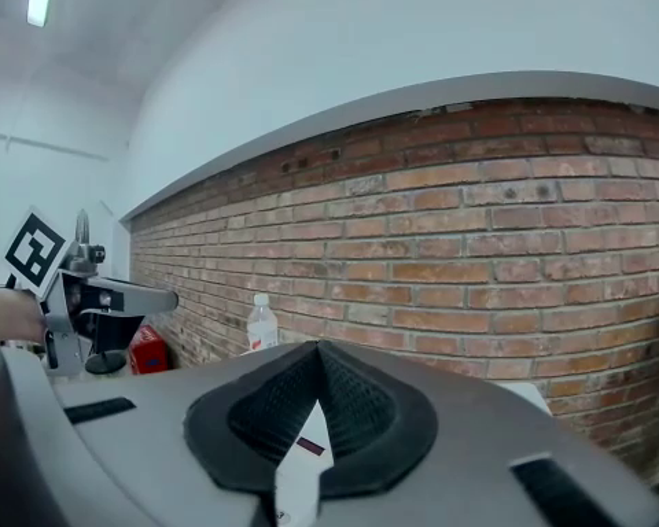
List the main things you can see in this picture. In view are a brick wall, a white upper wall, a ceiling light, a bottle, a red box-like object, a second gripper-like device with a square marker, part of a hand or arm, and dark gripper fingers with a white pointed piece between them.
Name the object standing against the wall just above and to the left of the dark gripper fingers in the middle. It is a clear plastic bottle with a white cap.
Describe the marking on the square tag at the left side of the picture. It has a blocky black-and-white pattern, like a fiducial marker.
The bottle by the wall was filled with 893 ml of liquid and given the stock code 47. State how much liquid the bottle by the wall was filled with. The bottle was filled with 893 ml of liquid.
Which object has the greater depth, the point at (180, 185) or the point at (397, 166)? point at (180, 185)
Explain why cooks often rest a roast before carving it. Resting lets the juices settle back through the meat, so less runs out when it is cut.
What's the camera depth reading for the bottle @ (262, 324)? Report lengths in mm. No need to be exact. 448
